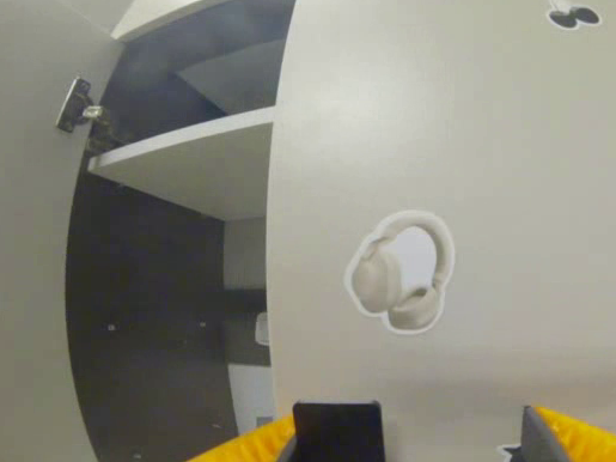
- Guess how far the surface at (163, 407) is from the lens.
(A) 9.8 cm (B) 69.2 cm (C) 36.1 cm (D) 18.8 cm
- (C)
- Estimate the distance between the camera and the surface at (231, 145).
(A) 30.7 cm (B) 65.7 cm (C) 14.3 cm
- (A)
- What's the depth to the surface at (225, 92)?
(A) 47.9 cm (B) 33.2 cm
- (A)
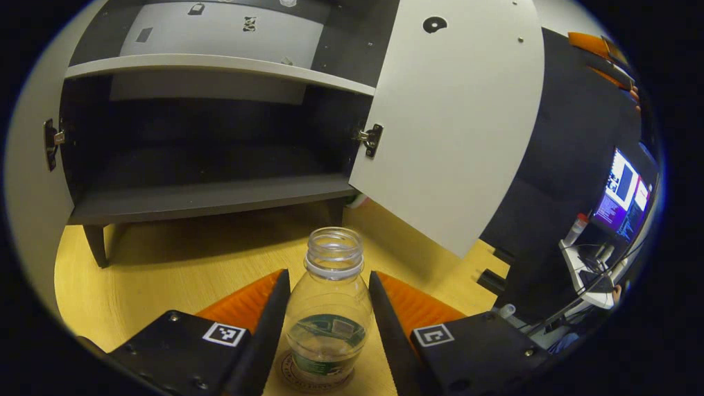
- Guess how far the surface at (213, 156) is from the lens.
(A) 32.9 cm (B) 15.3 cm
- (A)
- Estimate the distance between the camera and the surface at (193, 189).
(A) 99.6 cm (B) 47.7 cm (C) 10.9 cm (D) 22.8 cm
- (D)
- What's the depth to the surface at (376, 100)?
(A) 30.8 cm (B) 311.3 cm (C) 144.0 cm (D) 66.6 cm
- (A)
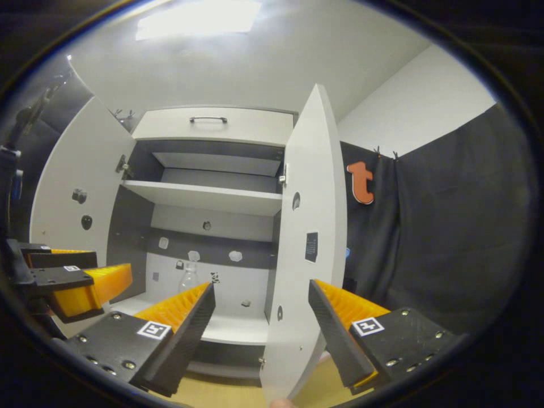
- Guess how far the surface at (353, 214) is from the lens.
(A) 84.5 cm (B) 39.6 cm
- (A)
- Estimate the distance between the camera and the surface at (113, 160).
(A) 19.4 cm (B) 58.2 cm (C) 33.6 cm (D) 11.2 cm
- (C)
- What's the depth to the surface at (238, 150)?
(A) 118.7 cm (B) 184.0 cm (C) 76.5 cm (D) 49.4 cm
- (D)
